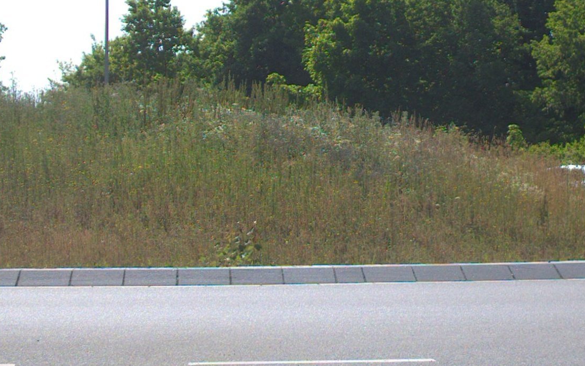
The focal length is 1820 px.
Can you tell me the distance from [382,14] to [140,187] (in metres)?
46.0

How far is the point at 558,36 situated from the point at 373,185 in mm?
47834

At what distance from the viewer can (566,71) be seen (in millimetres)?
67346

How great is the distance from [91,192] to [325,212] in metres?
3.37

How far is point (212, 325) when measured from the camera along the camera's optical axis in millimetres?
14040

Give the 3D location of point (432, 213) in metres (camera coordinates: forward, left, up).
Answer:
(24.50, -1.87, -0.41)

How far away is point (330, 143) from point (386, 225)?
3795 millimetres

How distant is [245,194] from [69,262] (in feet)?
11.6

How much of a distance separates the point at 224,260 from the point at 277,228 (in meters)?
3.24

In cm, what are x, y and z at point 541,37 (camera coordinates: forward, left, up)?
(7172, -984, 571)

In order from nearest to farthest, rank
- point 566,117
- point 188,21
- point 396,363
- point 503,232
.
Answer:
point 396,363, point 503,232, point 566,117, point 188,21

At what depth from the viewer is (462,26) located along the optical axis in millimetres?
71699

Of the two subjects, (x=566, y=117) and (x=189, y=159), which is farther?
(x=566, y=117)

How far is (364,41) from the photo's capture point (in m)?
70.2

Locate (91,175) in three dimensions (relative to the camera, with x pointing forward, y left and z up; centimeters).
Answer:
(2586, 284, 10)

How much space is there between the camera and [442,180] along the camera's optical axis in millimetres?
25502

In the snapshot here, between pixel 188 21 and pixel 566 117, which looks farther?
pixel 188 21

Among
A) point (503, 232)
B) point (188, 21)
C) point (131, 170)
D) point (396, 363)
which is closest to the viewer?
point (396, 363)

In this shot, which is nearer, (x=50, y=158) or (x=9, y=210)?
(x=9, y=210)

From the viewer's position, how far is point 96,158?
87.8 feet

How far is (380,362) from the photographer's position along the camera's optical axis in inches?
465

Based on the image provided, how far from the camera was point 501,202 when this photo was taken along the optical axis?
2447 centimetres

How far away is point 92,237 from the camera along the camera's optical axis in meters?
22.8
